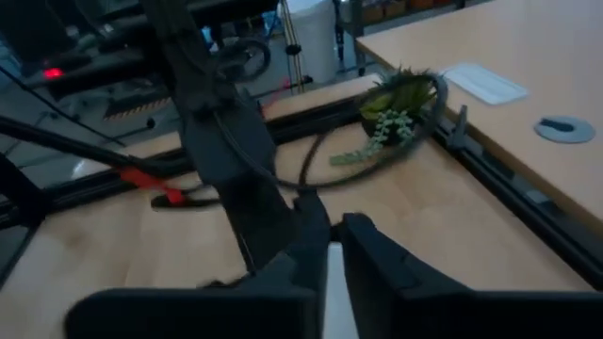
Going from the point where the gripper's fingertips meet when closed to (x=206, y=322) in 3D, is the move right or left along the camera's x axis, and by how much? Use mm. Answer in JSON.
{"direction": "left", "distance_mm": 22}

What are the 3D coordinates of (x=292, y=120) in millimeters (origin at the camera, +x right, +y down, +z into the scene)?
(-26, -105, 631)

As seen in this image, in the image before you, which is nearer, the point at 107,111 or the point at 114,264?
the point at 114,264

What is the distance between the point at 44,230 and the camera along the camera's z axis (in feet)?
1.78

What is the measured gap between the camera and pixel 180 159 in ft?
1.95

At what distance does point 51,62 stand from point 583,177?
1253 mm

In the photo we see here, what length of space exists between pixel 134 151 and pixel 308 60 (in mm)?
2007

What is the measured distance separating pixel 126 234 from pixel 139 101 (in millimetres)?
3017

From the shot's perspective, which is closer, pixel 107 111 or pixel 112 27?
pixel 112 27

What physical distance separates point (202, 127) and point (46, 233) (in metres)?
0.51

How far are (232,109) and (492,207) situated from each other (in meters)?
0.36

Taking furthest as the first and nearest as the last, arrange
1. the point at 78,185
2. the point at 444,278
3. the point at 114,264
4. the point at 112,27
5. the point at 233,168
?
the point at 112,27 → the point at 78,185 → the point at 114,264 → the point at 233,168 → the point at 444,278

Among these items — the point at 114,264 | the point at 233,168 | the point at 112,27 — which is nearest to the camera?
the point at 233,168

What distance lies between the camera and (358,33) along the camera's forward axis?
2229mm

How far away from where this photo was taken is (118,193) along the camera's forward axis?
0.58 m

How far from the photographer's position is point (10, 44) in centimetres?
267.3

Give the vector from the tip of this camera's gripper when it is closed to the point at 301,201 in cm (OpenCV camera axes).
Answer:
(-1.4, 0.5, 12.8)

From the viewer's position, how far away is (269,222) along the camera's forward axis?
0.776ft

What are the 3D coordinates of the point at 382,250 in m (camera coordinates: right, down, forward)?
(0.019, 0.020, 0.075)

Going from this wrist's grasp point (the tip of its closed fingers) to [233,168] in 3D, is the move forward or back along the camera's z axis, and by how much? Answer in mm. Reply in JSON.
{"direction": "forward", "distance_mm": 109}

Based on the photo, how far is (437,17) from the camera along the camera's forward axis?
987mm

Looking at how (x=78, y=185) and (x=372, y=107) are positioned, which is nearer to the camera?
(x=372, y=107)

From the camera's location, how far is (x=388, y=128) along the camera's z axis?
490 millimetres

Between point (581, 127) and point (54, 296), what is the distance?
2.696ft

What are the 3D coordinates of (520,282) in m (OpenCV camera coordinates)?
(0.228, 0.117, 0.322)

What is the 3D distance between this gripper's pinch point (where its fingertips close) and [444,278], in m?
0.05

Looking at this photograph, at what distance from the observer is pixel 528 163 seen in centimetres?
44.1
